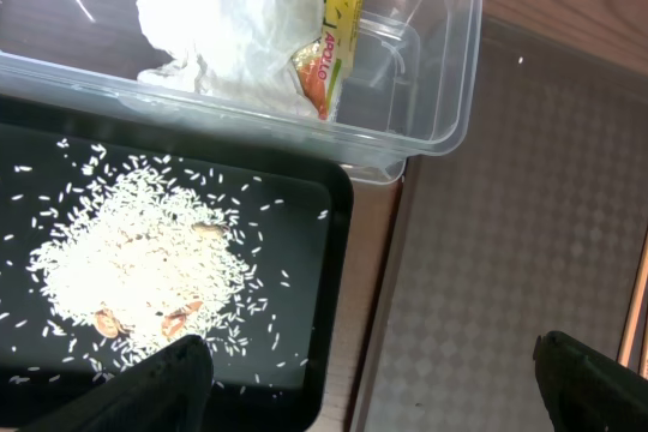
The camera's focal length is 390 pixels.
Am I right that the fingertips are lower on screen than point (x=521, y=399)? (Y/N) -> N
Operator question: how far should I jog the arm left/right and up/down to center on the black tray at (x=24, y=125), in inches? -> 9.3 inches to the left, 0.5 inches up
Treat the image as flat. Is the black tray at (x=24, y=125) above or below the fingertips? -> above
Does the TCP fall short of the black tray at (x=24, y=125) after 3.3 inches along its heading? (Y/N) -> Y
